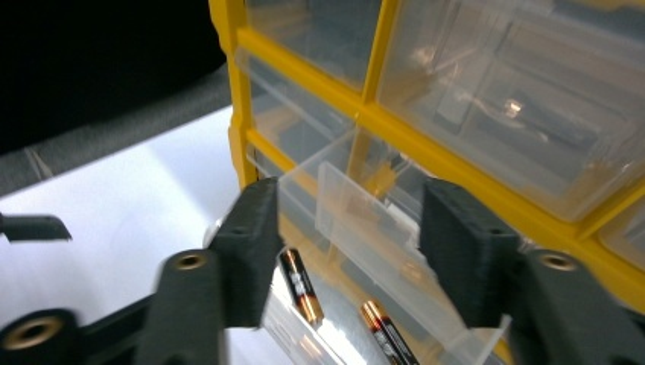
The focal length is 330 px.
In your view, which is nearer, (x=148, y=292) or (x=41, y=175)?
(x=148, y=292)

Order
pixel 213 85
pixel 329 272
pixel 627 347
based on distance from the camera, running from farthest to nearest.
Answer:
pixel 213 85 → pixel 329 272 → pixel 627 347

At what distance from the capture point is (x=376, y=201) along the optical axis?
17.4 centimetres

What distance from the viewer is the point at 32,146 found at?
1233 mm

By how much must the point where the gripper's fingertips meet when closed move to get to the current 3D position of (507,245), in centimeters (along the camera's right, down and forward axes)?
(3.2, 0.8, -3.9)

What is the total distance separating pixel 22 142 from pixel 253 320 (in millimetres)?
1505

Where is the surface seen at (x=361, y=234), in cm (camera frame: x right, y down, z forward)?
(2.3, 3.1, 19.5)

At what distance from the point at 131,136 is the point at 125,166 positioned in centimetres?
105.5

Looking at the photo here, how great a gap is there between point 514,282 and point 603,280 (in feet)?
0.33

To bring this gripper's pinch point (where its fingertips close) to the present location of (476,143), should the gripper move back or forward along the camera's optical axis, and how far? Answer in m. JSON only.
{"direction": "forward", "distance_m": 0.044}

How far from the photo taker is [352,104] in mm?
195

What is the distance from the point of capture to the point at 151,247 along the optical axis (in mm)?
356

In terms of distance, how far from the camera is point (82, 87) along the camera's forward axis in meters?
1.15

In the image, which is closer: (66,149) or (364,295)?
(364,295)

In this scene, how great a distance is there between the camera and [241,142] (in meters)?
0.32

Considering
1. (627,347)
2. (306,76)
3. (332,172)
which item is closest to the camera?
(627,347)

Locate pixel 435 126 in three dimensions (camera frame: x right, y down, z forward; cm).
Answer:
(5.8, -2.8, 16.9)

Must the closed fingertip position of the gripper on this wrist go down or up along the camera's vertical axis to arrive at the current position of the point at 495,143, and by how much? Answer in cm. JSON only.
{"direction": "up", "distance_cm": 2.4}

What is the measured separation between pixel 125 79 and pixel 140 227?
3.639 feet

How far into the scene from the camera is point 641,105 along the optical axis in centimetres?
10.6

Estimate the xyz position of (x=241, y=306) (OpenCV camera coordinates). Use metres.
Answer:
(-0.018, 0.028, 0.075)

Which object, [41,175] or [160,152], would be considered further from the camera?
[41,175]

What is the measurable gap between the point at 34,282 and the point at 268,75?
1.016 ft

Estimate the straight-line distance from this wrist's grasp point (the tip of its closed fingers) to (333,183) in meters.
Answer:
0.08

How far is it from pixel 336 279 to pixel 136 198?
25.8 cm

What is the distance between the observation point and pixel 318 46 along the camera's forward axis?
201 millimetres

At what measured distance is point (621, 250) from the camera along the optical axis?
0.433ft
